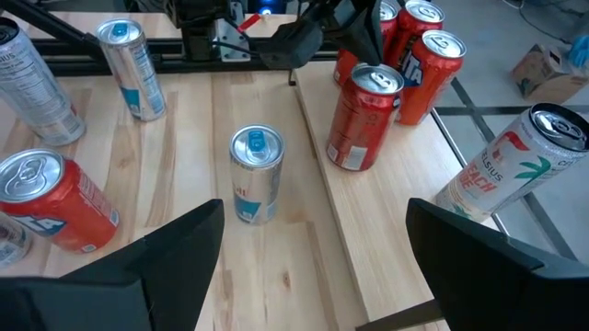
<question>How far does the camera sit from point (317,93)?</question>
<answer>Approx. 45.9 cm.</answer>
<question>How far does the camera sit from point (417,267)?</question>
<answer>Approx. 32.3 cm.</answer>
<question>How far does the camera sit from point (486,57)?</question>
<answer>Approx. 215.1 cm.</answer>
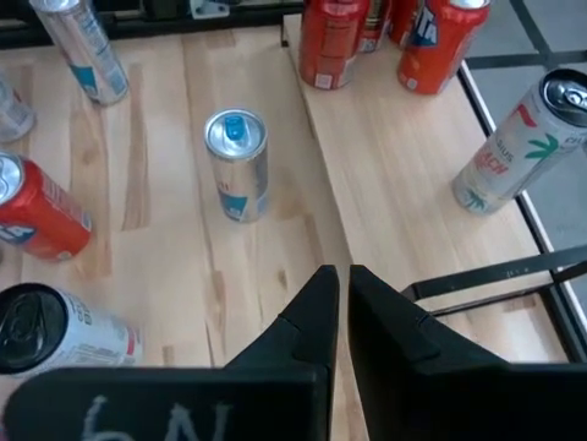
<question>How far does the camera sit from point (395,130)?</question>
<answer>Approx. 44.8 cm.</answer>
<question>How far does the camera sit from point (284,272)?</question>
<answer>Approx. 42.4 cm.</answer>
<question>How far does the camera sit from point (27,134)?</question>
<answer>Approx. 47.3 cm.</answer>
